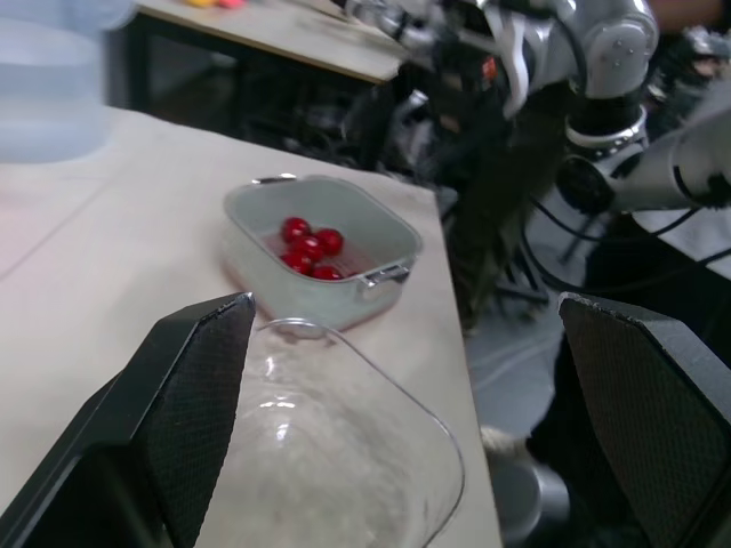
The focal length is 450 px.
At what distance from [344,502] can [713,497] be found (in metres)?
0.250

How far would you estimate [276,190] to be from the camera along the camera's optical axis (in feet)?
1.402

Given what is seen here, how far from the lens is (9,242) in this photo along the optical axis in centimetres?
37.8

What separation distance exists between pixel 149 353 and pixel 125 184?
49.3 cm

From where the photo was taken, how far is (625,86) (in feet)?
1.128

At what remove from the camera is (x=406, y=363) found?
38.4cm

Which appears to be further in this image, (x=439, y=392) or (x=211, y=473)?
(x=439, y=392)

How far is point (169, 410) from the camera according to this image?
0.202 feet

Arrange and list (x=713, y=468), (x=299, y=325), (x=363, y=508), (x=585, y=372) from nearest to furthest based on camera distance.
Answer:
(x=713, y=468) → (x=585, y=372) → (x=363, y=508) → (x=299, y=325)

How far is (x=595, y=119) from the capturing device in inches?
14.62

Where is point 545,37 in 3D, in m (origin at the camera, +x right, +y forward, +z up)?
(0.128, 0.323, 0.170)

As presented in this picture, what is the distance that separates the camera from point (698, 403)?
61mm

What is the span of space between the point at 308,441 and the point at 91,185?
0.367 meters

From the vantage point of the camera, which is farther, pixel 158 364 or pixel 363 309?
pixel 363 309

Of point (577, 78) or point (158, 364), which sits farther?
point (577, 78)

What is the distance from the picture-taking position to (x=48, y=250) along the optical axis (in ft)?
1.256

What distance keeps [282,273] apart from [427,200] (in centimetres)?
38.3

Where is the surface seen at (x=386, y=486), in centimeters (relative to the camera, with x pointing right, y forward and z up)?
(1.2, 29.2, -14.0)

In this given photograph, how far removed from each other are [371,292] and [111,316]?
0.203 metres

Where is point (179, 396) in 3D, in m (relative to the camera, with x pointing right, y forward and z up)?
(-0.027, 0.064, -0.018)

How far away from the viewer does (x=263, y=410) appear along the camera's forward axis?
0.312 meters

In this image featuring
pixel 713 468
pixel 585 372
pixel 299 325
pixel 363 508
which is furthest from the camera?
pixel 299 325
